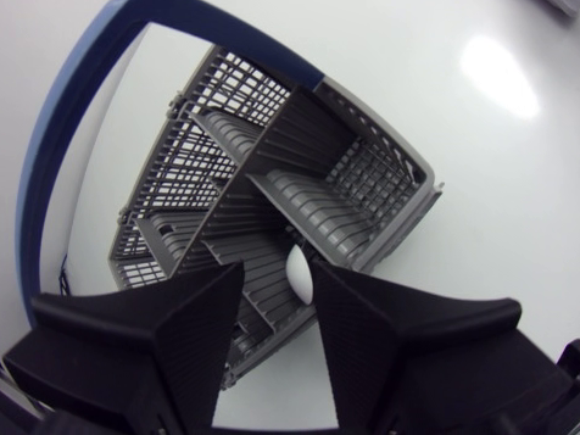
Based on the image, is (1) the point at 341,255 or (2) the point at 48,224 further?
(2) the point at 48,224

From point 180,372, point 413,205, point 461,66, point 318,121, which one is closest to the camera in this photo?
point 180,372

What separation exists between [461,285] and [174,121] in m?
0.246

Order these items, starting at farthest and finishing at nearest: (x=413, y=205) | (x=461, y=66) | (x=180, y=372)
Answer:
(x=461, y=66) → (x=413, y=205) → (x=180, y=372)

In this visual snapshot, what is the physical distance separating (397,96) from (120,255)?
0.282 metres

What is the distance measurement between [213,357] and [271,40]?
0.335ft

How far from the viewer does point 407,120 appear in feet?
0.661

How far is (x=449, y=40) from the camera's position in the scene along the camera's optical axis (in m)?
0.174

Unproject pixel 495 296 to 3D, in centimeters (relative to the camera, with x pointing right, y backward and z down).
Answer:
(16.5, -17.1, 6.7)

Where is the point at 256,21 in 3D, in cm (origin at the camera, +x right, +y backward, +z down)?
(-3.8, -26.7, -23.3)

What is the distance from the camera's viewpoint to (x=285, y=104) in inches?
4.69

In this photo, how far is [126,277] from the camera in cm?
21.5

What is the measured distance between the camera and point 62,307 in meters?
0.037

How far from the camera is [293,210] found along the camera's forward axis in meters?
0.139

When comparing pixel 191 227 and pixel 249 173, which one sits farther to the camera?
pixel 191 227

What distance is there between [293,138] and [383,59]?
14.2 cm

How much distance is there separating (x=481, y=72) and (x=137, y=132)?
466 mm

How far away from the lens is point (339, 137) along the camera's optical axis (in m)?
0.183

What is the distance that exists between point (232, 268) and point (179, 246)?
0.429ft

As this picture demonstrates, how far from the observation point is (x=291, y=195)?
0.146 metres

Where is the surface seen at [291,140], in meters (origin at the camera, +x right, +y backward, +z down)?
(0.001, -0.144, -0.041)

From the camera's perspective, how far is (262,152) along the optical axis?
0.135m
